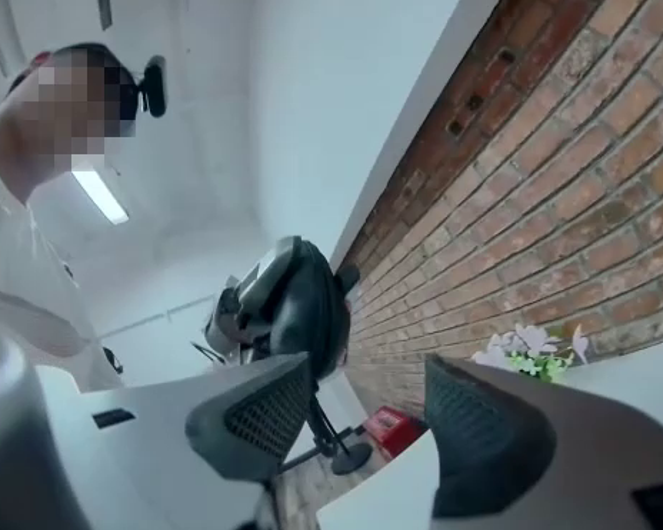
Report the depth value at the surface at (455,139). Answer in millimeters. No need to be exact.
That's 410 mm.
From this vantage point, how far off is the surface at (420,312), in millimeters? No need to be exact.
755 mm.
Can you tell how far the surface at (246,145) is from the camera, in millimeters? No need to be exact.
Estimated at 2079 mm.
Which lies at a shorter distance from the camera: the surface at (166,209) or the surface at (437,296)?
The surface at (437,296) is closest.
Which one is deeper in the image, the surface at (349,60) or the surface at (523,193)?
I think the surface at (349,60).
Based on this photo, what's the distance between the surface at (523,193) and the surface at (420,312), in millimeters? No need to be exact.
546 mm
